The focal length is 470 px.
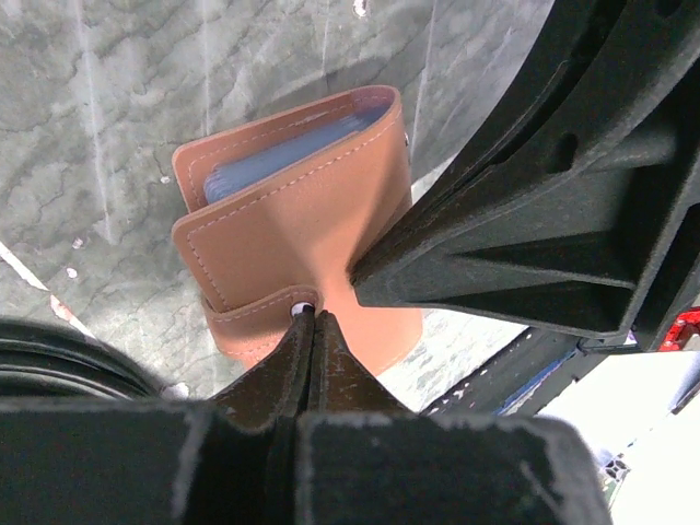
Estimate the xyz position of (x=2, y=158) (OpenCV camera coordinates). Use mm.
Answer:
(-80, -24, 106)

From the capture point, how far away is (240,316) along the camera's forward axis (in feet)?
0.457

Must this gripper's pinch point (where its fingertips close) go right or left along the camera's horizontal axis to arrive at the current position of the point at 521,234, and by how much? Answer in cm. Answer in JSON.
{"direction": "right", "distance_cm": 5.6}

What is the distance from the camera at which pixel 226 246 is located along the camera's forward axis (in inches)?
5.03

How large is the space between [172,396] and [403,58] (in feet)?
0.467

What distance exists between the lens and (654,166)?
0.340 feet

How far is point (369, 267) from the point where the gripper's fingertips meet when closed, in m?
0.023

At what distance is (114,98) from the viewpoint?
0.371ft

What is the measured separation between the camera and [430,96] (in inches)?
6.62

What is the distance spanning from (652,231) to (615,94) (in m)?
0.037

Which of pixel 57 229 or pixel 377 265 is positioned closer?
pixel 57 229

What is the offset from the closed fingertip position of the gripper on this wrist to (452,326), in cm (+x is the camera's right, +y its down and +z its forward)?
(6.5, 1.6, 10.6)

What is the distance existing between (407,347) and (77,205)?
13.3 cm

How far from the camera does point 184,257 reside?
0.123m

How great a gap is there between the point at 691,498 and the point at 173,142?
3.194ft

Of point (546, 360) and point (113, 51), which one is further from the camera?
point (546, 360)

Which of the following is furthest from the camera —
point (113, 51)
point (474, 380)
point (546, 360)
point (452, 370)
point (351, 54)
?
point (546, 360)

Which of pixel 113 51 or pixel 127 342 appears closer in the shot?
pixel 113 51

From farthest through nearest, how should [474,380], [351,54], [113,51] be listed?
[474,380]
[351,54]
[113,51]

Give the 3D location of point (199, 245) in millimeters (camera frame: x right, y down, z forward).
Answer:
(-40, -4, 124)

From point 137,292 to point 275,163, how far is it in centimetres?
5.8

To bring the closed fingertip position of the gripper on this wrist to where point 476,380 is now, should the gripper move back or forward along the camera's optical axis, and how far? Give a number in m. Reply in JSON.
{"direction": "forward", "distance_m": 0.156}

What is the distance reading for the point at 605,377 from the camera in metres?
0.463

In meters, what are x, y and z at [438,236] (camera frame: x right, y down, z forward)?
(0.024, -0.007, 0.129)

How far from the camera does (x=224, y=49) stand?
12.2cm

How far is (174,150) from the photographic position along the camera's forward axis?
127 mm

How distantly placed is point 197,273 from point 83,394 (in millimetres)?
57
